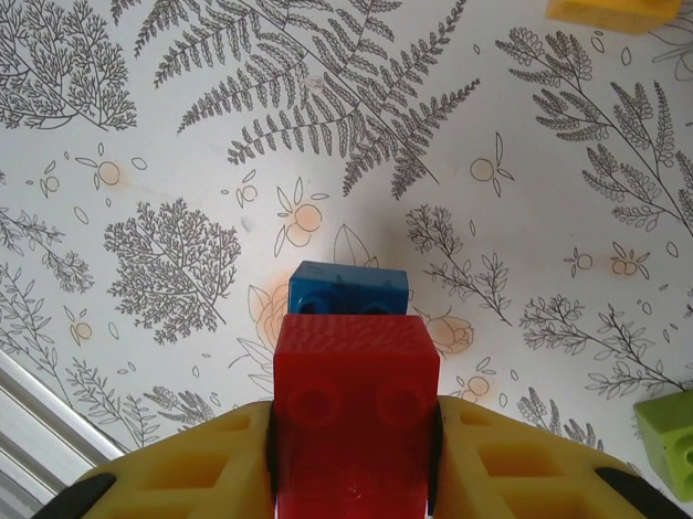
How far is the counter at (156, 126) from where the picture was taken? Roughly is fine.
16 cm

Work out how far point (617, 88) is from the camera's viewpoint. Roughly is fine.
14 cm

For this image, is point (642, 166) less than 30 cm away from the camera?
yes

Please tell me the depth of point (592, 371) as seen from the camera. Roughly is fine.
17 cm

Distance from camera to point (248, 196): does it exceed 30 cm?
no

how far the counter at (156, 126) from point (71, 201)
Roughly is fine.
5 cm

